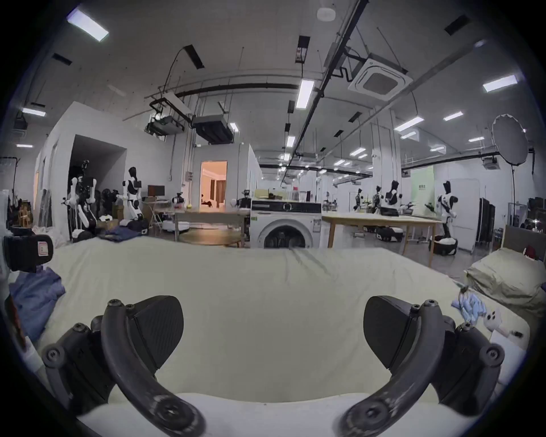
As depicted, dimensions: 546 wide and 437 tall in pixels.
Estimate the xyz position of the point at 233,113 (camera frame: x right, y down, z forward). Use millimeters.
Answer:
(-1899, -5064, 6566)

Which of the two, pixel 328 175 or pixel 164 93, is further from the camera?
pixel 328 175

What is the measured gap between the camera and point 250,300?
392 millimetres

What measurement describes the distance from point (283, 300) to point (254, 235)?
923 mm

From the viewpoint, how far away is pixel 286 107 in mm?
6364

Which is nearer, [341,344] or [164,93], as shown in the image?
[341,344]

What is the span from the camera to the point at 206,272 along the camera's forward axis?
535 mm

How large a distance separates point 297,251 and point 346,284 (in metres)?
0.388

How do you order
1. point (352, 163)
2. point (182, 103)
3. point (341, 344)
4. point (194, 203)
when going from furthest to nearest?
point (352, 163) → point (194, 203) → point (182, 103) → point (341, 344)

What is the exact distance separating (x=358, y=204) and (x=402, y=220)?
5.151m

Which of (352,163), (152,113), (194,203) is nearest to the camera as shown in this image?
(152,113)

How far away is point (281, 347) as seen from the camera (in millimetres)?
240

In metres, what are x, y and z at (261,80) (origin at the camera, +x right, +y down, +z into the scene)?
(-0.360, -4.456, 3.994)

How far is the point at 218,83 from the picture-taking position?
4142 millimetres

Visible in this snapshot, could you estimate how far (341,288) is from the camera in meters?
0.452

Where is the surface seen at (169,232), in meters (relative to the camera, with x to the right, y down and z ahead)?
(-2.527, 0.328, 3.452)

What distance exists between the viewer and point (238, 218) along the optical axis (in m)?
1.456

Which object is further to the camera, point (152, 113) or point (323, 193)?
point (323, 193)

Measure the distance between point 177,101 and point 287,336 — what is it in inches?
192.02

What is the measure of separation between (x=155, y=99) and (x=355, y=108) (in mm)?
7800

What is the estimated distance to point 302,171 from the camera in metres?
7.879

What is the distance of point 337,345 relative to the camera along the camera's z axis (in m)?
0.232

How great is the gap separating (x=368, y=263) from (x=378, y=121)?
7347 mm
